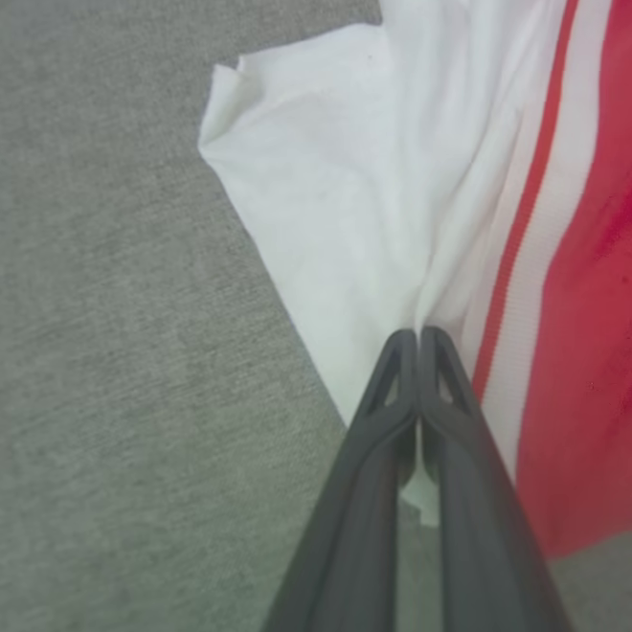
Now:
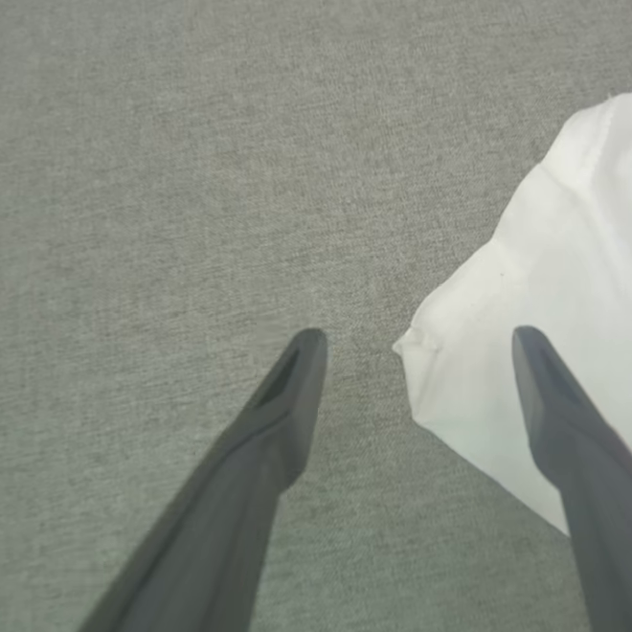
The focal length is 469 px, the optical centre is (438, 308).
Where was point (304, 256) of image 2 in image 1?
[114, 242]
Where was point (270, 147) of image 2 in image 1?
[67, 115]
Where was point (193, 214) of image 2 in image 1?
out of view
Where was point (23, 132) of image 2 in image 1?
out of view
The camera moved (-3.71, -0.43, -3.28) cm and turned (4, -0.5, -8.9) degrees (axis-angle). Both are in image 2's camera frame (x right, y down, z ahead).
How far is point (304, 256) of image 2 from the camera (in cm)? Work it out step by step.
Match in image 1: (114, 242)
Lens distortion: small
Without the rotation = (114, 242) rotated by (-4, 0.5, 8.9) degrees = (135, 227)
Disparity in x = 135 − 304 = -169 px
Pixels from centre = 135 − 438 = -303 px
Depth = (focal length × move right − pixels from centre × move ahead) / disparity = (469 × (-3.71) − (-303) × (-3.28)) / (-169) = (-1739.99 − 993.84) / (-169) = -2733.83 / (-169) = 16.2 cm
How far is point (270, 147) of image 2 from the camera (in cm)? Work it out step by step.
Match in image 1: (67, 115)
Lens distortion: too large to triangulate
Estimated depth ≈ 17.2 cm
